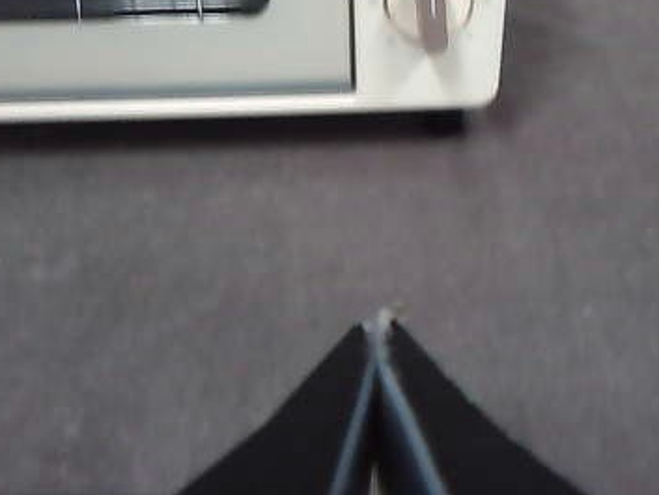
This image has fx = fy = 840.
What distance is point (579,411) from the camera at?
approximately 269 mm
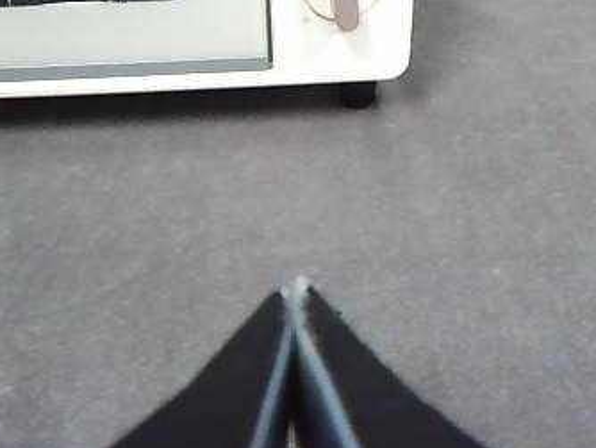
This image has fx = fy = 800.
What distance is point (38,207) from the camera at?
approximately 338 mm
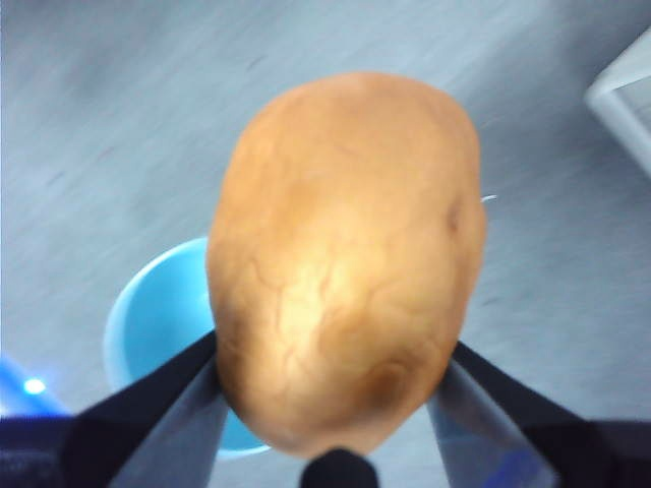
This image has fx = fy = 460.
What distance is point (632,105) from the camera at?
approximately 267 mm
